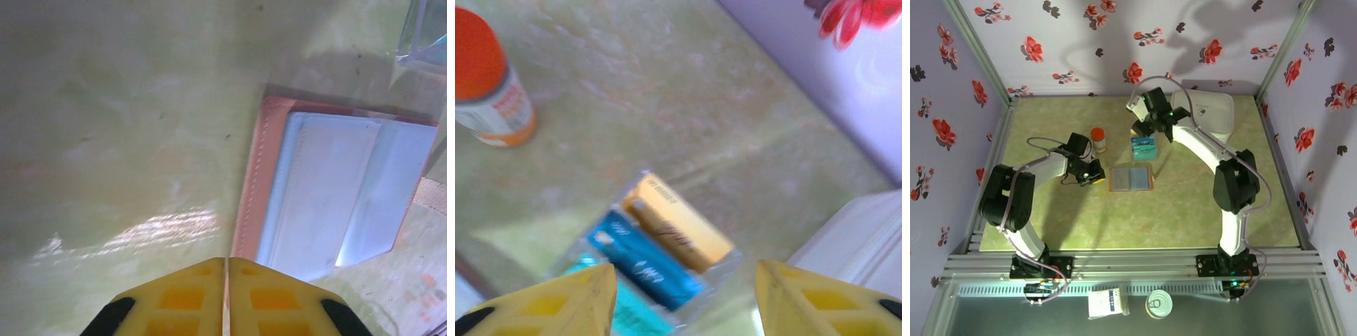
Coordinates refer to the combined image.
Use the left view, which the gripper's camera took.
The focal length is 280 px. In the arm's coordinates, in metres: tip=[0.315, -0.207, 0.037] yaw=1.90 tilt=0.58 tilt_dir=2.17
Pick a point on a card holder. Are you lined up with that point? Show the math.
Card holder: at (335, 195)
Going straight down, the gripper lands at: (195, 220)
Gap right in the image ≈ 0.073 m
Gap up in the image ≈ -0.001 m
Image right, in the arm's axes = (cos(yaw), sin(yaw)) = (cos(1.90), sin(1.90)) = (-0.323, 0.946)
Image up, in the arm's axes = (-sin(yaw), cos(yaw)) = (-0.946, -0.323)
Move = gap right × image right + gap up × image up = 0.073 × (-0.323, 0.946) + (-0.001) × (-0.946, -0.323) = (-0.023, 0.069) m
Goal = tip + move = (0.315, -0.207) + (-0.023, 0.069) = (0.292, -0.138) m
Distance to move = √((-0.023)² + 0.069²) = 0.073 m
Lined up (within 0.02 m)? 0.073 ≥ 0.02, so no
